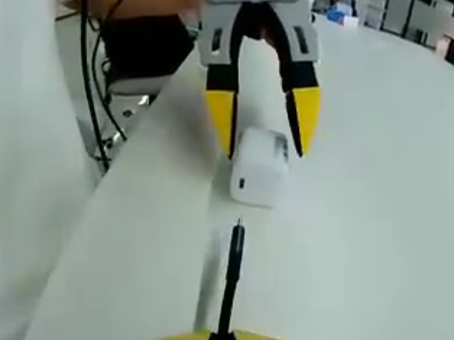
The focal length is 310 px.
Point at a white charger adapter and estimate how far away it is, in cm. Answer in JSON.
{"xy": [263, 154], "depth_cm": 19.5}
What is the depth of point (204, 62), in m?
0.211
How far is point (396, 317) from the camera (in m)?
0.146
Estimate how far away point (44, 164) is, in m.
0.195
